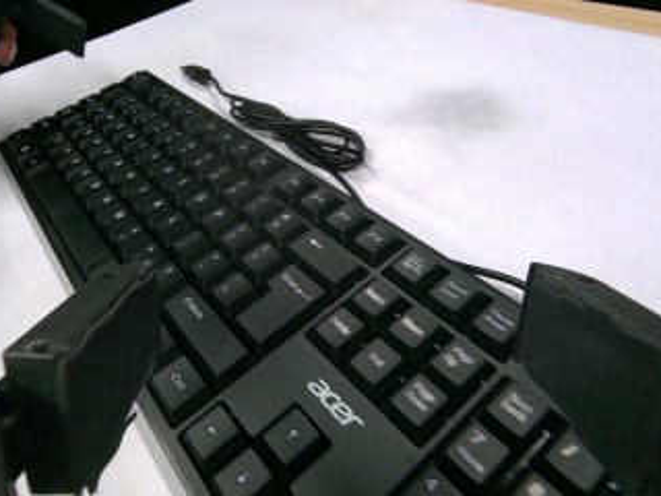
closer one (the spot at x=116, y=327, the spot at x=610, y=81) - the spot at x=116, y=327
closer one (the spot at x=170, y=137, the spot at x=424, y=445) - the spot at x=424, y=445
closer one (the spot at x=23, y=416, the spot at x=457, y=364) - the spot at x=23, y=416
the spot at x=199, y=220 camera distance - 22.2 centimetres
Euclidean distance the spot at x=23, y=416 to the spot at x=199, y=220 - 17.1 centimetres
